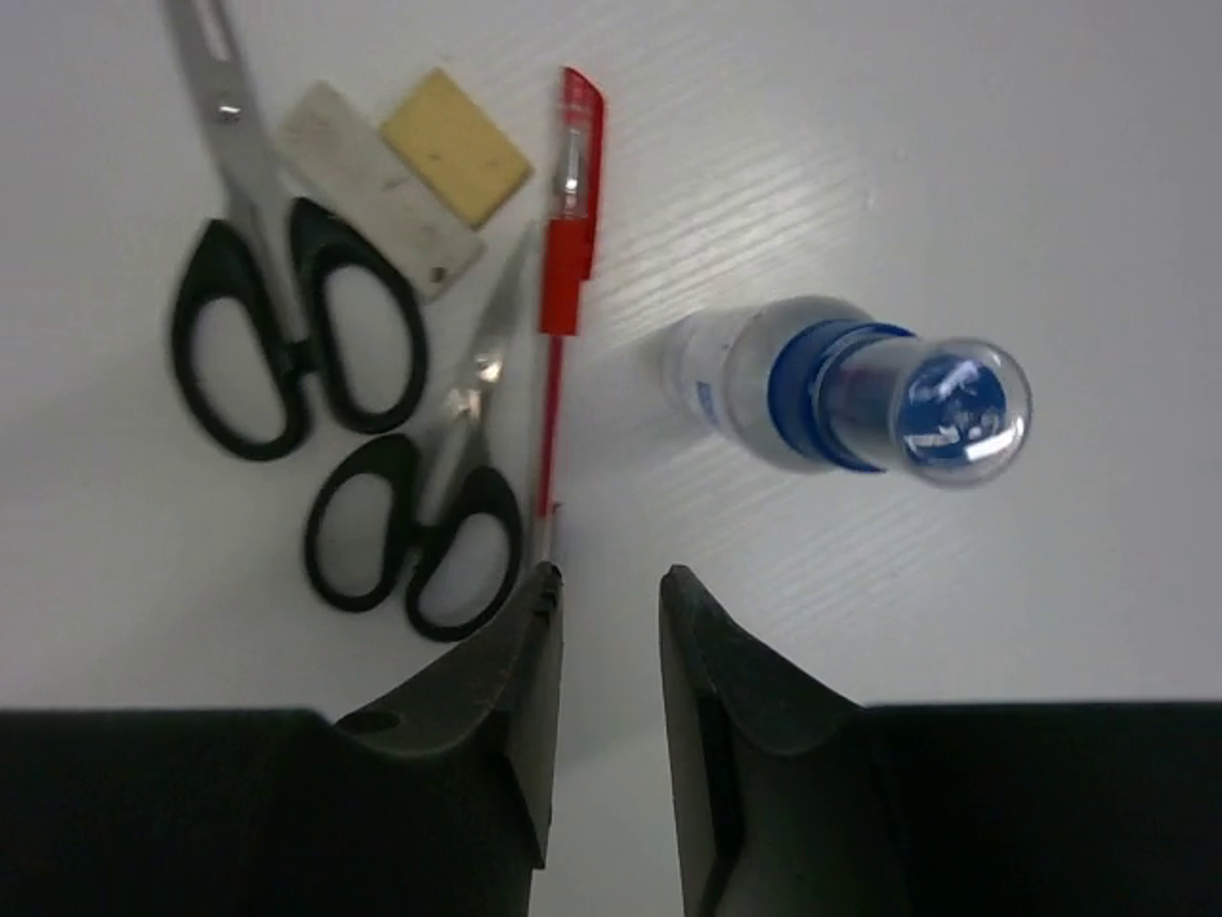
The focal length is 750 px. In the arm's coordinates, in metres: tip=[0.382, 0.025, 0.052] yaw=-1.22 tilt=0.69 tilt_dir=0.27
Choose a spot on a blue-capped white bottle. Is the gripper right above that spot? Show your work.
Blue-capped white bottle: pixel (821, 386)
Spot straight below the gripper: (597, 511)
Gap right in the image ≈ 0.029 m
Gap up in the image ≈ 0.041 m
Image right, in the arm's axes = (cos(yaw), sin(yaw)) = (cos(-1.22), sin(-1.22)) = (0.344, -0.939)
Image up, in the arm's axes = (-sin(yaw), cos(yaw)) = (0.939, 0.344)
Move = gap right * image right + gap up * image up = 0.029 * (0.344, -0.939) + 0.041 * (0.939, 0.344) = (0.048, -0.013) m
New position = tip + move = (0.382, 0.025) + (0.048, -0.013) = (0.430, 0.012) m
Distance to move = sqrt(0.048^2 + (-0.013)^2) = 0.050 m
Lined up (within 0.02 m)? 0.050 >= 0.02, so no
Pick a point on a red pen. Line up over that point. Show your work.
Red pen: pixel (579, 167)
Spot straight below the gripper: (597, 511)
Gap right in the image ≈ -0.003 m
Gap up in the image ≈ 0.093 m
Image right, in the arm's axes = (cos(yaw), sin(yaw)) = (cos(-1.22), sin(-1.22)) = (0.344, -0.939)
Image up, in the arm's axes = (-sin(yaw), cos(yaw)) = (0.939, 0.344)
Move = gap right * image right + gap up * image up = -0.003 * (0.344, -0.939) + 0.093 * (0.939, 0.344) = (0.086, 0.035) m
New position = tip + move = (0.382, 0.025) + (0.086, 0.035) = (0.468, 0.060) m
Distance to move = sqrt(0.086^2 + 0.035^2) = 0.093 m
Lined up already (within 0.02 m)? 0.093 >= 0.02, so no
